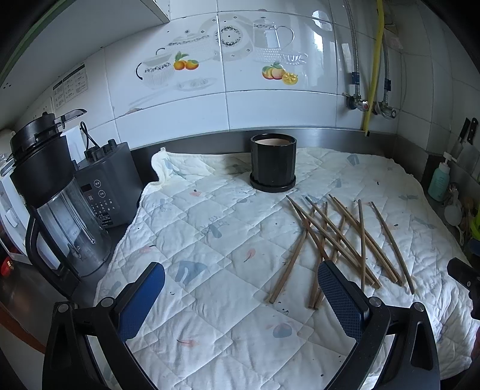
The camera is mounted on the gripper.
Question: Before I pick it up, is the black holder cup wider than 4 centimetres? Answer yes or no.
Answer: yes

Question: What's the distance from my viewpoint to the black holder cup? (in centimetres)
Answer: Close to 36.1 centimetres.

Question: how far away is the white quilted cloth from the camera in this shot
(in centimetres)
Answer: Its depth is about 31.0 centimetres.

